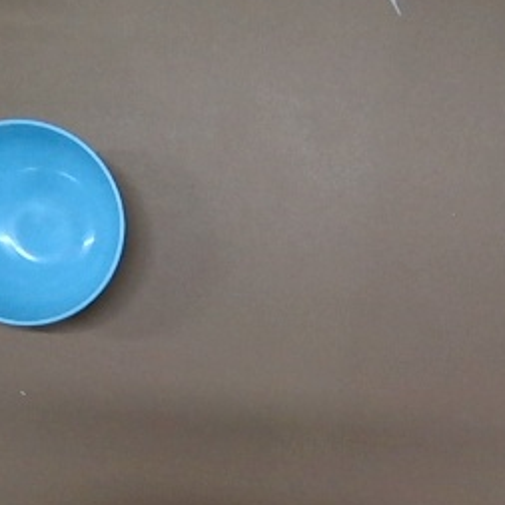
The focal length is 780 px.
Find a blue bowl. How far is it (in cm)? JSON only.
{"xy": [20, 206], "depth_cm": 54.5}
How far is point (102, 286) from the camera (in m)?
0.524
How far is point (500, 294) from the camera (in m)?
0.573
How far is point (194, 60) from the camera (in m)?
0.545
